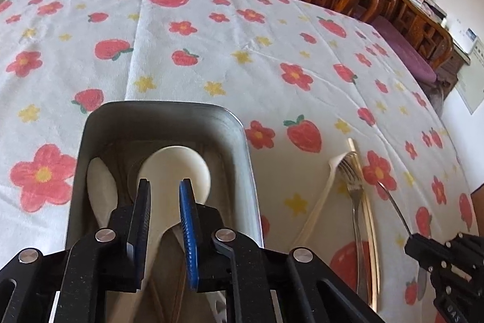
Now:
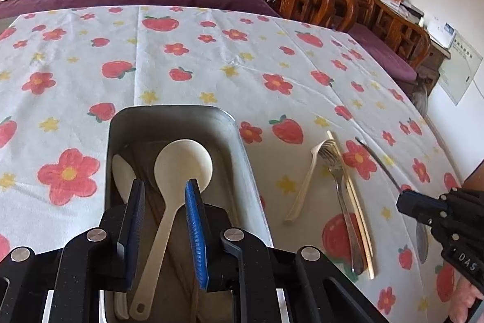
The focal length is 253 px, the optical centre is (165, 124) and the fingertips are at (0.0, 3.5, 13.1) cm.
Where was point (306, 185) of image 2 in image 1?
[320, 206]
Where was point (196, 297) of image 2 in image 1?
out of view
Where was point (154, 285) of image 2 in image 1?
[128, 321]
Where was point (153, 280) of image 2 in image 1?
[126, 317]
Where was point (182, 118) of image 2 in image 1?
[178, 117]
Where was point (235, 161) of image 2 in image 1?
[238, 173]
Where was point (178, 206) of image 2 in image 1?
[164, 228]
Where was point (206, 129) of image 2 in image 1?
[207, 131]
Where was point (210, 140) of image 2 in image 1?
[211, 144]
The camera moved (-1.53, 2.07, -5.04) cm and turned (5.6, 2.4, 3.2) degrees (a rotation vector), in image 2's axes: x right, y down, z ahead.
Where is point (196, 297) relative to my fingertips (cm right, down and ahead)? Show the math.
Same point in image 1: out of view, so can't triangulate
Depth ≈ 17.0 cm
Right of the camera ≈ 2.6 cm
Down from the camera ≈ 14.2 cm
From the fingertips = (right, down, depth) − fingertips = (2.6, 14.2, 17.0) − (0.0, 3.5, 13.1) = (2.6, 10.7, 3.9) cm
Would the fingertips close on that exact spot? no
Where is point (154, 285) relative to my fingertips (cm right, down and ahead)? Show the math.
Same point in image 1: (128, 321)
Lens distortion: too large to triangulate
Depth ≈ 16.2 cm
Right of the camera ≈ -0.9 cm
Down from the camera ≈ 12.1 cm
From the fingertips = (right, down, depth) − fingertips = (-0.9, 12.1, 16.2) − (0.0, 3.5, 13.1) = (-0.9, 8.6, 3.1) cm
Would the fingertips close on that exact spot? no
